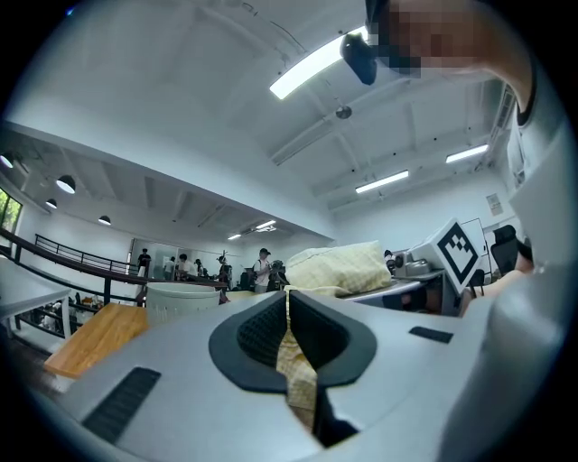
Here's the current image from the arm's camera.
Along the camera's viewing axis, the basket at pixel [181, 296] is 1.3 ft out.
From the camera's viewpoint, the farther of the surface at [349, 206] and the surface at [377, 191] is the surface at [349, 206].
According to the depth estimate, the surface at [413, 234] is 9.7 ft from the camera.
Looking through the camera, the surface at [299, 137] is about 7.1 ft away.
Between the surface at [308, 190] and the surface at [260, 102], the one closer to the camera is the surface at [260, 102].
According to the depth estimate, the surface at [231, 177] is 6.2 ft from the camera.
